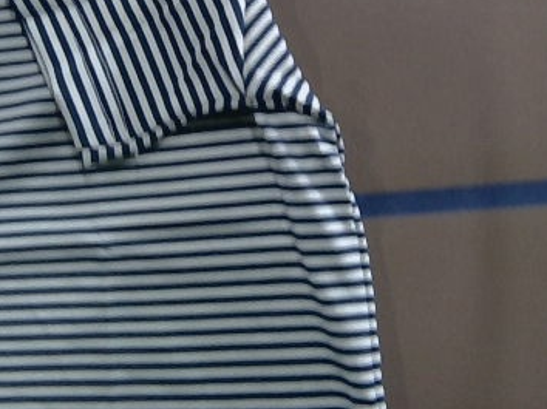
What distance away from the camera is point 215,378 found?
284 mm

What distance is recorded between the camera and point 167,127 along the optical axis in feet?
0.93

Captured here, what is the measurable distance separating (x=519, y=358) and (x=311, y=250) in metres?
0.09

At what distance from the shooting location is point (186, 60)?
28.3 centimetres

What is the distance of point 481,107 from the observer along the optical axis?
11.00 inches

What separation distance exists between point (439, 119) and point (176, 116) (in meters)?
0.10

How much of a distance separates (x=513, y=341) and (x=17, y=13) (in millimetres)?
236

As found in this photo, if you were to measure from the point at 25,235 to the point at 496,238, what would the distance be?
0.608ft

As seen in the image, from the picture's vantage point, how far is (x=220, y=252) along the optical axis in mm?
283

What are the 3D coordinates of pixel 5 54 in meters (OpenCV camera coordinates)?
(-0.111, -0.062, 0.288)

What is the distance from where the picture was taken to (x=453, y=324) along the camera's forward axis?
0.28m

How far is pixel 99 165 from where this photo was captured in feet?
0.93

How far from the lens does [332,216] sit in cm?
27.4

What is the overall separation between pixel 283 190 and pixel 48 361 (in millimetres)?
116

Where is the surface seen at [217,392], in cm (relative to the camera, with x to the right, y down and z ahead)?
(-2.2, 7.2, 28.4)

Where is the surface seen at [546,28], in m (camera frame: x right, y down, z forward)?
(0.106, -0.069, 0.277)

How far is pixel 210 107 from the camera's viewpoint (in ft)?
0.92
